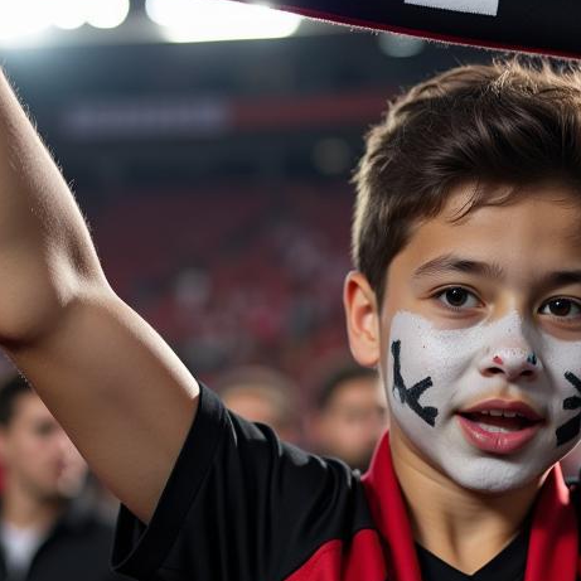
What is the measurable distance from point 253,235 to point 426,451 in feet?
61.6

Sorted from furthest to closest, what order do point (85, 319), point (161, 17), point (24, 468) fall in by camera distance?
point (161, 17), point (24, 468), point (85, 319)

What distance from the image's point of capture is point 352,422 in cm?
420

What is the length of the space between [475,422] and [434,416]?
0.05m

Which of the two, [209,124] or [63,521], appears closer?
[63,521]

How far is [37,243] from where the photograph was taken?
4.17 ft

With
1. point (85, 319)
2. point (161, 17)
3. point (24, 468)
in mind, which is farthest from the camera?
point (161, 17)

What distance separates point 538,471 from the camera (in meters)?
1.33

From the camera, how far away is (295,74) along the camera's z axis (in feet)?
67.5

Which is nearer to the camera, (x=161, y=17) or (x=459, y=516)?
(x=459, y=516)

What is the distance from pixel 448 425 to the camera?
1.33m

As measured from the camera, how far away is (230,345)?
17.0m

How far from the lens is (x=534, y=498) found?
1445mm

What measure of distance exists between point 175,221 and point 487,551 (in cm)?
1951

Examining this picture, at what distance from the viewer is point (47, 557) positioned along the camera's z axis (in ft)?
12.2

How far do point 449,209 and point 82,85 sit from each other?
1972 centimetres

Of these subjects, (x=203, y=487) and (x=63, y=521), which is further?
(x=63, y=521)

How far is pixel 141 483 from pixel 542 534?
45 centimetres

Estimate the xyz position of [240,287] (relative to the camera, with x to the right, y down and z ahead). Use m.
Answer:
(-0.74, -0.03, 18.65)

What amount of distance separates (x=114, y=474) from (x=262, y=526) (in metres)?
0.18

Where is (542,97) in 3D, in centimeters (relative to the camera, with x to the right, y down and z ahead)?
(29, -22, 142)

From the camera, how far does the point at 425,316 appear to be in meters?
1.35

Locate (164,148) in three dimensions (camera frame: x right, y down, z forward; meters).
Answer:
(-2.07, -2.36, 21.05)
